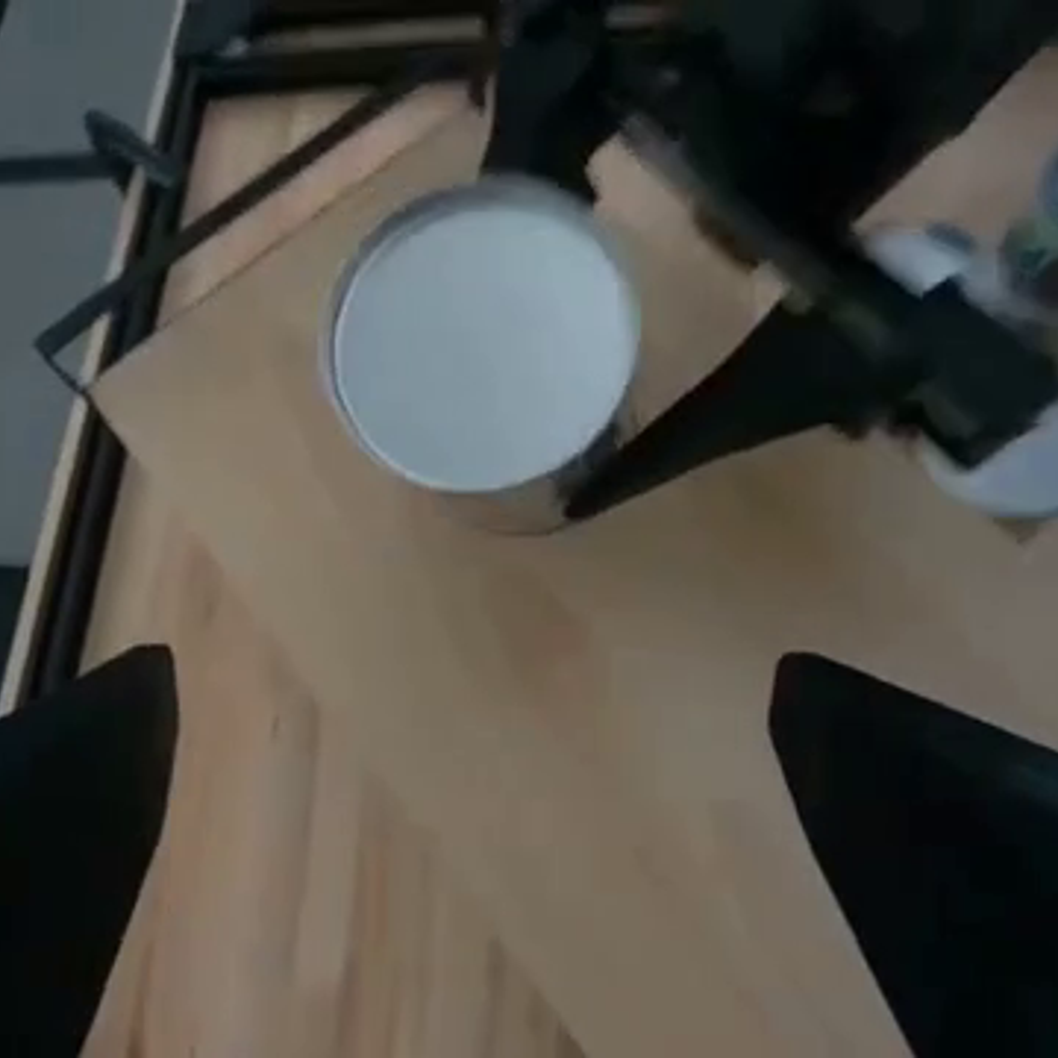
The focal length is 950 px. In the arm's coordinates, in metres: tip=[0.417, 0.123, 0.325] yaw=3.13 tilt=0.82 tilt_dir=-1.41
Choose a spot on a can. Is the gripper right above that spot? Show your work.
Can: pixel (480, 336)
Spot straight below the gripper: (573, 881)
Error right in the picture ≈ -0.006 m
Error up in the picture ≈ 0.095 m
Picture right, in the arm's axes = (cos(yaw), sin(yaw)) = (cos(3.13), sin(3.13)) = (-1.000, 0.012)
Picture up, in the arm's axes = (-sin(yaw), cos(yaw)) = (-0.012, -1.000)
Move = error right * picture right + error up * picture up = -0.006 * (-1.000, 0.012) + 0.095 * (-0.012, -1.000) = (0.005, -0.095) m
New position = tip + move = (0.417, 0.123) + (0.005, -0.095) = (0.422, 0.028) m
Length of the move = sqrt(0.005^2 + (-0.095)^2) = 0.095 m
Lined up (within 0.02 m)? 0.095 >= 0.02, so no
